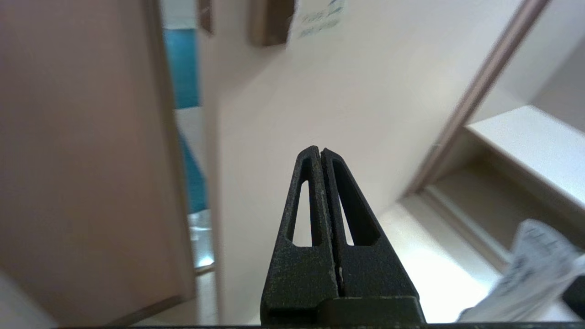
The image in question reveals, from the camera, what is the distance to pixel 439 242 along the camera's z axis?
3.928 ft

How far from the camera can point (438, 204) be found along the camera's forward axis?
1.276 metres

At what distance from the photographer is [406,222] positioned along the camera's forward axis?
122.7 centimetres

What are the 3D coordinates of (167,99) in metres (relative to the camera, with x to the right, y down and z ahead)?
(-0.221, -0.119, 0.515)

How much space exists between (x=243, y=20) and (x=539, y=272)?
0.399m

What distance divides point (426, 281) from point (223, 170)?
3.220 ft

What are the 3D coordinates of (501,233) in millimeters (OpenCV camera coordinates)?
(873, 280, 1241)

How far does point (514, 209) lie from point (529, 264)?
1.263 metres

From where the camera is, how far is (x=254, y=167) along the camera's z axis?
44.8 centimetres

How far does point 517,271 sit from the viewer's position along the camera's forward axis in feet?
1.162

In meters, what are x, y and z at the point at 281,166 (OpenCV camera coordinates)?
(-0.021, -0.003, 0.492)

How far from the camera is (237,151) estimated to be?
1.309 feet

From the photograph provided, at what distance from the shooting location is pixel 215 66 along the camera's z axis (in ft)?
0.969

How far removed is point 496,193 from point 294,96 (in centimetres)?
138.1

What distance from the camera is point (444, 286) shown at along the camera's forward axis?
1081 mm

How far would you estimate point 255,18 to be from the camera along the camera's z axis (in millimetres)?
273

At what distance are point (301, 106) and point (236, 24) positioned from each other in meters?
0.169
